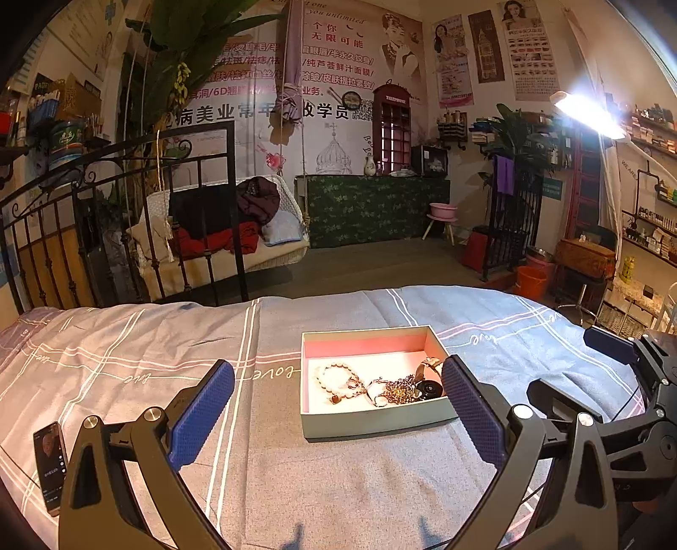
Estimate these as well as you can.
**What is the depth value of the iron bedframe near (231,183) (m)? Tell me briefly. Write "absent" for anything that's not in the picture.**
Around 0.9 metres.

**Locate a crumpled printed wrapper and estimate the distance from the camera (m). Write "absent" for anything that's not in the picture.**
absent

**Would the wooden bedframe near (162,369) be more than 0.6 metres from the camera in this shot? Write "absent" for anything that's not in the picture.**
absent

